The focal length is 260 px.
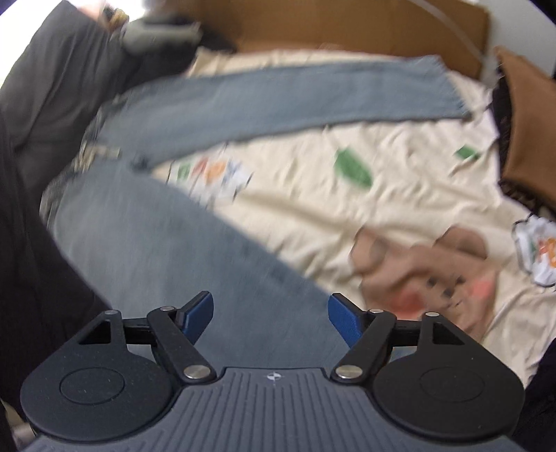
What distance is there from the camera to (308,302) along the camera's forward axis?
0.879 feet

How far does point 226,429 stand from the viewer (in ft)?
0.130

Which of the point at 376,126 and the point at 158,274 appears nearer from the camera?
the point at 158,274

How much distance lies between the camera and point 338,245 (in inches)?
11.91

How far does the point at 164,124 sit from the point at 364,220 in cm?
41.6

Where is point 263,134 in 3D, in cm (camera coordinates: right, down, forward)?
(-2.7, -17.1, 40.1)

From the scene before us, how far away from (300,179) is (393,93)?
0.278 m

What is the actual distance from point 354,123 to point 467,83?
0.346 metres

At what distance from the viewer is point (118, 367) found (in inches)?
2.04

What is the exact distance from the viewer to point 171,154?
0.396 m

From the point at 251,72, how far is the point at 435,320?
1.953 feet

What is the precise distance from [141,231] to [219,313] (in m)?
0.171

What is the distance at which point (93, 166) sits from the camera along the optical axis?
442 millimetres

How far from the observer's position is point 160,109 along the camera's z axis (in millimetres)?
475

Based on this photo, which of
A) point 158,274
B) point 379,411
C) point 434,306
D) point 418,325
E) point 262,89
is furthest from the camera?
point 262,89

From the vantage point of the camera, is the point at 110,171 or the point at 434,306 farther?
the point at 110,171

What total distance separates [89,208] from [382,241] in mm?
486

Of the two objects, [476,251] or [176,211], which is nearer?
[476,251]

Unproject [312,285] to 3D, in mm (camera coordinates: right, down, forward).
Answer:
(35, 50, 275)

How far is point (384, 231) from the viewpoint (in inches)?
11.86

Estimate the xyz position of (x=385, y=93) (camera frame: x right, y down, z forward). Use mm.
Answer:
(200, -275, 408)

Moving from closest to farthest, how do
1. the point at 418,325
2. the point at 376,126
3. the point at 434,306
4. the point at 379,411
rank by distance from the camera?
the point at 379,411 < the point at 418,325 < the point at 434,306 < the point at 376,126

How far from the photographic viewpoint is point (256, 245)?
0.304 m
